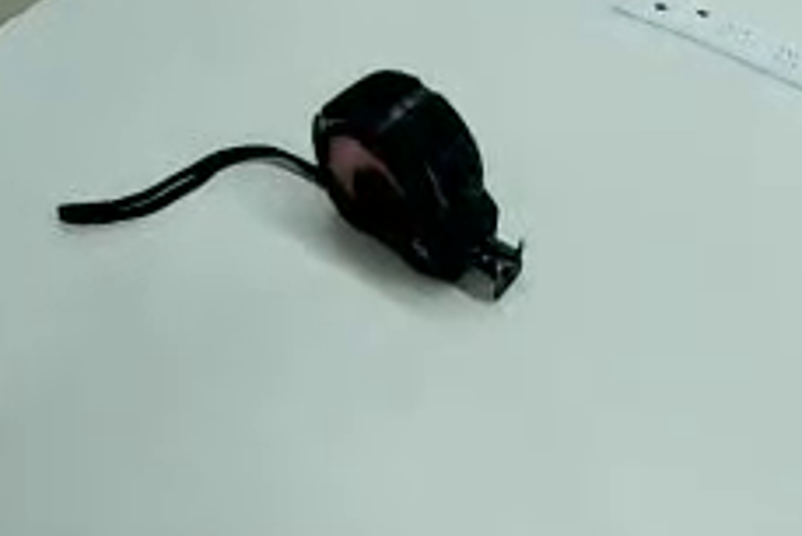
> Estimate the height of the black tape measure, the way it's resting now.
84mm
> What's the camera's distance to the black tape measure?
321mm
